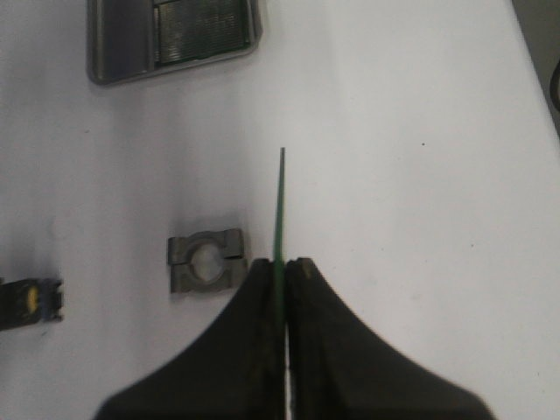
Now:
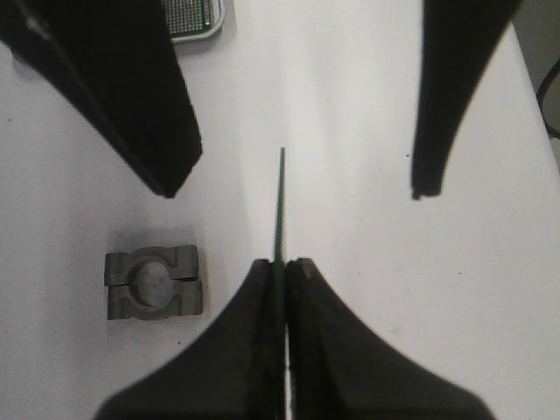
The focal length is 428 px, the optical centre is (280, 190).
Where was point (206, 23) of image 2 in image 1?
[246, 40]
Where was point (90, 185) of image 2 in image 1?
[153, 182]
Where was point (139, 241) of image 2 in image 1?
[194, 227]
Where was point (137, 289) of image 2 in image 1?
[194, 266]
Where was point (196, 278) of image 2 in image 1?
[242, 256]
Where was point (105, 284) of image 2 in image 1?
[168, 263]
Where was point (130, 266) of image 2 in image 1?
[188, 248]
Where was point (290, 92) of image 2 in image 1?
[318, 95]
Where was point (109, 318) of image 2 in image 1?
[172, 291]
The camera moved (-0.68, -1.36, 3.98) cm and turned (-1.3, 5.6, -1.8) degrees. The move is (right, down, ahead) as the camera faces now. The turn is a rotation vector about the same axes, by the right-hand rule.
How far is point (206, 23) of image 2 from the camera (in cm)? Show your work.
Match in image 1: (246, 40)
Lens distortion: small
With the camera's turn undone = (246, 40) rotated by (1.3, -5.6, 1.8) degrees = (208, 25)
Shift in x = 208 - 206 = 2 px, too small to triangulate
Depth ≈ 28.7 cm
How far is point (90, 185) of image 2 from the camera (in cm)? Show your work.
Match in image 1: (153, 182)
Lens distortion: small
With the camera's turn undone = (153, 182) rotated by (1.3, -5.6, 1.8) degrees = (106, 167)
Shift in y = 167 - 185 = -18 px
Pixels from centre = 167 - 190 = -23 px
Depth = (focal length · move down - pixels from centre · move ahead) / shift = (428 · (-1.36) - (-23) · 3.98) / (-18) = (-582.08 - (-91.54)) / (-18) = -490.54 / (-18) = 27.3 cm
